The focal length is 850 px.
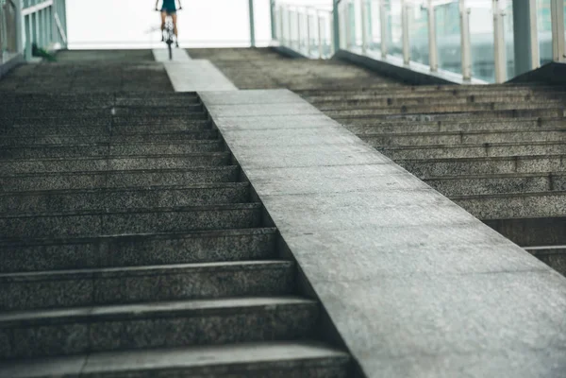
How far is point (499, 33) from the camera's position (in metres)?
11.0

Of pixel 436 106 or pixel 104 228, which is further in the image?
pixel 436 106

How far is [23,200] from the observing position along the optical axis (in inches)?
202

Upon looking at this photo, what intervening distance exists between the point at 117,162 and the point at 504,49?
259 inches

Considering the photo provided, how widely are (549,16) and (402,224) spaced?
6.51 m

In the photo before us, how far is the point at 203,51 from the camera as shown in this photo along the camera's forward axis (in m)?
20.3

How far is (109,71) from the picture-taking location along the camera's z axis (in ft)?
46.1

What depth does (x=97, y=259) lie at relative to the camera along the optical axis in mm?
4254

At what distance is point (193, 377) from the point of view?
3.23 meters

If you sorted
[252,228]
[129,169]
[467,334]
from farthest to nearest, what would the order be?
[129,169]
[252,228]
[467,334]

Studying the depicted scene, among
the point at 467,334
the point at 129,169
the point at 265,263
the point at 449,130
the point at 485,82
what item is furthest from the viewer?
the point at 485,82

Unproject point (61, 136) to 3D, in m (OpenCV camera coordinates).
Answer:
(-1.83, -0.43, 7.00)

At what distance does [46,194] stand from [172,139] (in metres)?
2.07

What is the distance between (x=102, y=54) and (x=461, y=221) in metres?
17.2

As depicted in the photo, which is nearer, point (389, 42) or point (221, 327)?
point (221, 327)

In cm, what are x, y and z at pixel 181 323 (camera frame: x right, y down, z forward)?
(-43, 58, 363)

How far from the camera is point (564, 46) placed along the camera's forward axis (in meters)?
9.77

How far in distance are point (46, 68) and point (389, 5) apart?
5.91m

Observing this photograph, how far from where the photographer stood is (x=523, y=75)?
1049cm

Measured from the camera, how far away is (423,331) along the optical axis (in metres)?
3.36

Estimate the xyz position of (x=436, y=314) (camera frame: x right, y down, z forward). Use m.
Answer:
(0.63, 0.52, 3.50)

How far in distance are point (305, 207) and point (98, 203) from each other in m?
1.31

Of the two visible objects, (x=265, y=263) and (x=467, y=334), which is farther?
(x=265, y=263)
